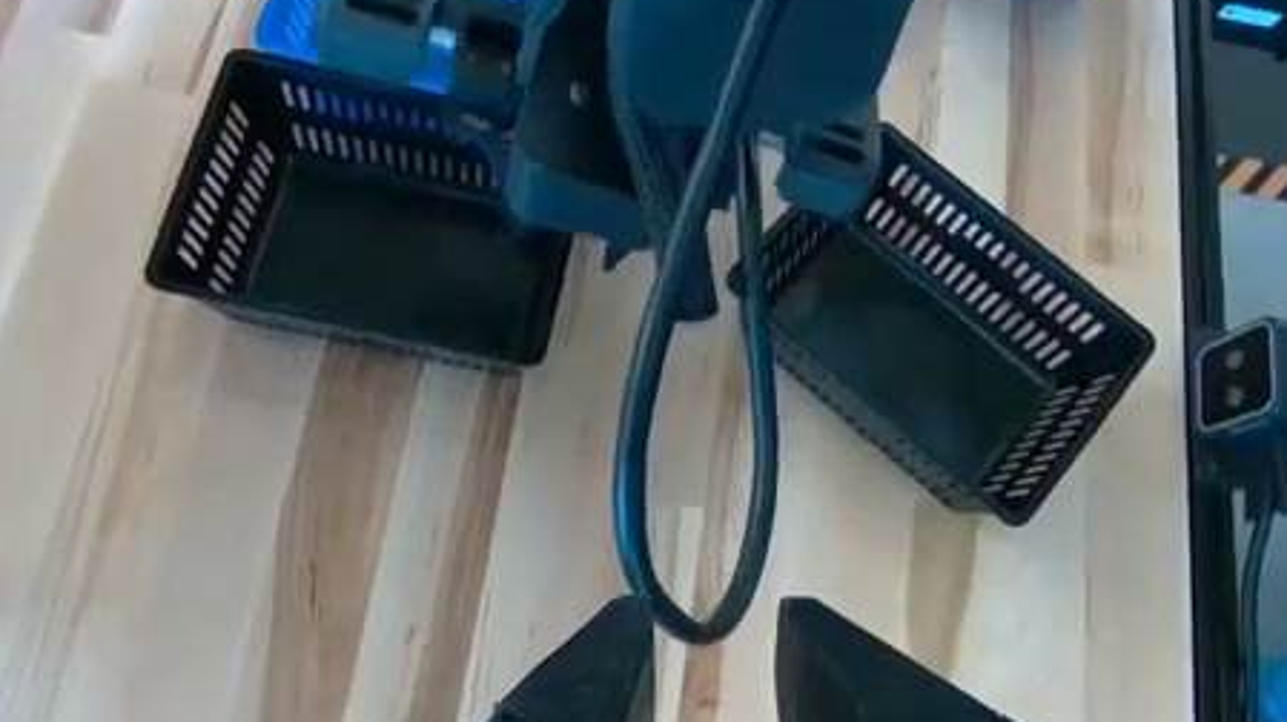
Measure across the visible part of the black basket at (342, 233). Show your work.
Physical span: about 15.9 cm
Edges: (183, 169), (564, 265)
Span in pixels = sqrt((564 - 183)^2 + (265 - 169)^2) = 393 px
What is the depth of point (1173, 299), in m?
0.471
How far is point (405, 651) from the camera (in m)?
0.382
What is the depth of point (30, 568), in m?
0.373
